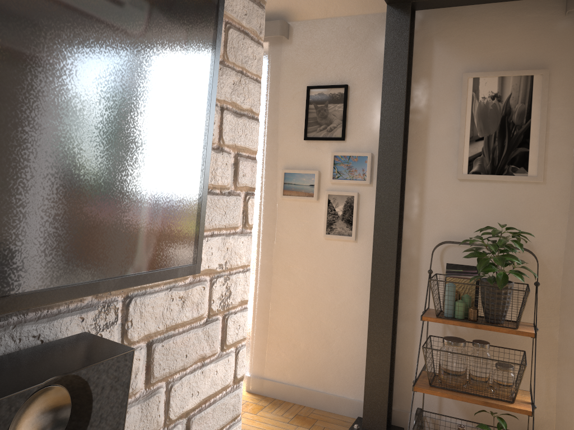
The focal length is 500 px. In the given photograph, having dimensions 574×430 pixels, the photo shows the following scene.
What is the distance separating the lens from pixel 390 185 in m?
2.68

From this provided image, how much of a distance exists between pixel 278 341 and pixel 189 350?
2.44m

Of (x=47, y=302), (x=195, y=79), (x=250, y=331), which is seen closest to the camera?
(x=47, y=302)

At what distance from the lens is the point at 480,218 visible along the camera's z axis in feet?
8.70

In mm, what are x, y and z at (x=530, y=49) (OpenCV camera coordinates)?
(1262, -749, 2574)

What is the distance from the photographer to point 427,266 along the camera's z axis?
9.04 ft

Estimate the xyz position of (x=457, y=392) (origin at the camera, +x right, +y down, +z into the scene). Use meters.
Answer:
(0.77, 0.90, 2.25)

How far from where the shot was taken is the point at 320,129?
3.03m

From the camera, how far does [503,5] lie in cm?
263

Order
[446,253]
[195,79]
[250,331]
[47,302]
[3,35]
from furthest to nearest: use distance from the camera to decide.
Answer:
[250,331] > [446,253] > [195,79] > [47,302] > [3,35]

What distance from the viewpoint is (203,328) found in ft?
2.65

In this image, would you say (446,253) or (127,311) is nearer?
(127,311)

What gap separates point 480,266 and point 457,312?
0.94ft

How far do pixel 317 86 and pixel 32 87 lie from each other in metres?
2.71

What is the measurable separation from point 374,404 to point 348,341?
1.24ft

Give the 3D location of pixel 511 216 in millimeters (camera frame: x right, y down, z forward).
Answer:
(1170, 117, 2589)

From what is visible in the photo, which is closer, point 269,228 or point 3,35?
point 3,35

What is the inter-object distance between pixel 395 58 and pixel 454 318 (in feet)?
4.55

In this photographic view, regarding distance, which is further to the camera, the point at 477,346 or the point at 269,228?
the point at 269,228

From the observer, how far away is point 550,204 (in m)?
2.52

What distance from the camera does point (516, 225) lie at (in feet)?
8.46

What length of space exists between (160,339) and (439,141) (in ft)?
7.66

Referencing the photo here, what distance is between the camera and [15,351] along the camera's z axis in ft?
1.64
